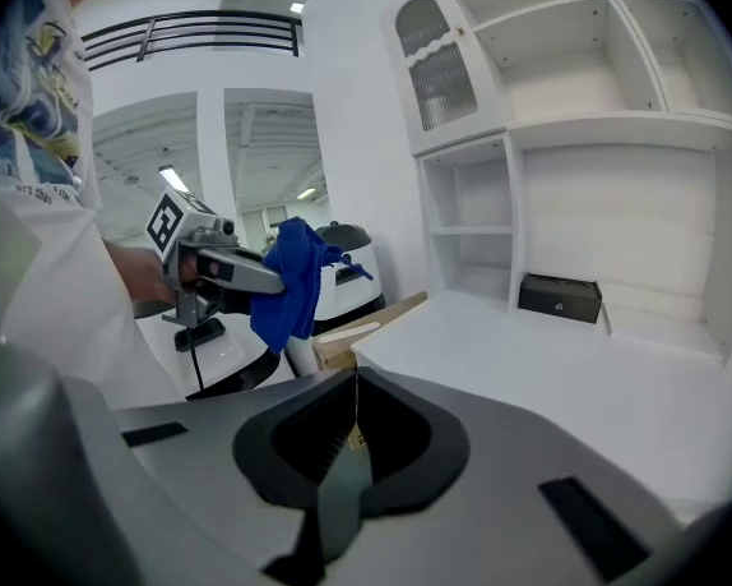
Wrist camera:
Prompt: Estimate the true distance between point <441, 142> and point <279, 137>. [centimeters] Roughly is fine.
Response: That's roughly 264 centimeters.

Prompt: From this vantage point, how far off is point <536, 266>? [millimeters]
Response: Around 556 millimeters.

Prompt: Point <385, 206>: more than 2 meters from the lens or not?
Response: No

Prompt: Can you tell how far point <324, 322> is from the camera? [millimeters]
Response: Roughly 867 millimeters.

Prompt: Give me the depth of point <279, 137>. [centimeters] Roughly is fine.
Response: The depth is 198 centimeters.

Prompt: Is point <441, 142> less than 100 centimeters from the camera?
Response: Yes

